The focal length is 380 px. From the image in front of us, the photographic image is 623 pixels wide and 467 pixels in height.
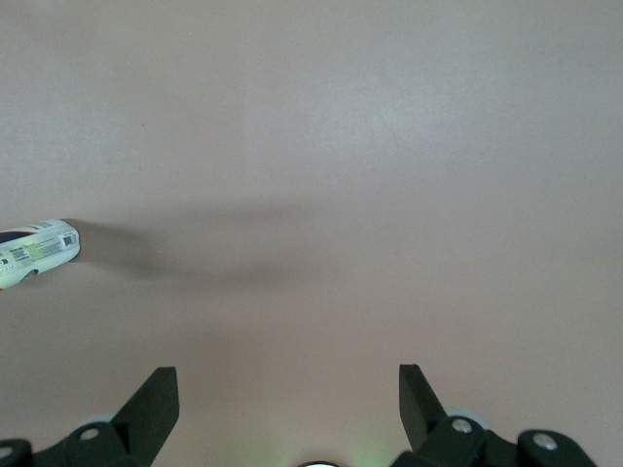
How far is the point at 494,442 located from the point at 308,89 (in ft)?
1.783

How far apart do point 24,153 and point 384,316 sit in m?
0.636

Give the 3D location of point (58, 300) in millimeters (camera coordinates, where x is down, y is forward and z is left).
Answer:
(112, 640, 437)

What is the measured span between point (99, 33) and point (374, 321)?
2.035 ft

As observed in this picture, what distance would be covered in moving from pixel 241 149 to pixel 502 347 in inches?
21.87

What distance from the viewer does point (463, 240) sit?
0.614 metres

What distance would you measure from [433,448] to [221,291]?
0.568 metres

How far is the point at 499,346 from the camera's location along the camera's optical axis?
652 millimetres

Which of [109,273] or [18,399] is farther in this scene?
[18,399]

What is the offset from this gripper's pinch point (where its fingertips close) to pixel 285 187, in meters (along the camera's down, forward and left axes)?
(-0.135, 0.433, 0.034)

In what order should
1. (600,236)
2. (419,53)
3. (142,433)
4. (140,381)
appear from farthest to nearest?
1. (140,381)
2. (600,236)
3. (419,53)
4. (142,433)

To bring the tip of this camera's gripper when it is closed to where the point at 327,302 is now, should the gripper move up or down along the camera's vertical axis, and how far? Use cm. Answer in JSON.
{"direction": "down", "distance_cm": 5.4}

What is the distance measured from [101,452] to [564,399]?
2.637ft

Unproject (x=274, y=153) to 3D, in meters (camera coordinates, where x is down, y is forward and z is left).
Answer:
(-0.127, 0.586, 0.062)

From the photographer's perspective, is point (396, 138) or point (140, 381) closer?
point (396, 138)

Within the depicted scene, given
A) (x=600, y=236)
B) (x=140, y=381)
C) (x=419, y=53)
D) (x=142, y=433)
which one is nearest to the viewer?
(x=142, y=433)

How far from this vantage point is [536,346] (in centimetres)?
65.2

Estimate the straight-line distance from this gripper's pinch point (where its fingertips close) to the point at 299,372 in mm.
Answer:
534

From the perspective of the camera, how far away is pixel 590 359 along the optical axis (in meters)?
0.656

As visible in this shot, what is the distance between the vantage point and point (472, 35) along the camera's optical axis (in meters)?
0.549

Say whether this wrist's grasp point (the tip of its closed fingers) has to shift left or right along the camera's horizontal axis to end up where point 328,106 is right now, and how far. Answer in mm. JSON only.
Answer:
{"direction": "right", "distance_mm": 33}

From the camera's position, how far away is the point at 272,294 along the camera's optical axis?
24.99 inches

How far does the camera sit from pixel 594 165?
58.8 centimetres

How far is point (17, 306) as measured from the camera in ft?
2.108

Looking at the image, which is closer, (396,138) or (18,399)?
(396,138)

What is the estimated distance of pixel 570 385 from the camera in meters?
0.667

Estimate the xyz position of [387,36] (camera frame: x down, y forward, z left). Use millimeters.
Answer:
(-292, 550, -109)
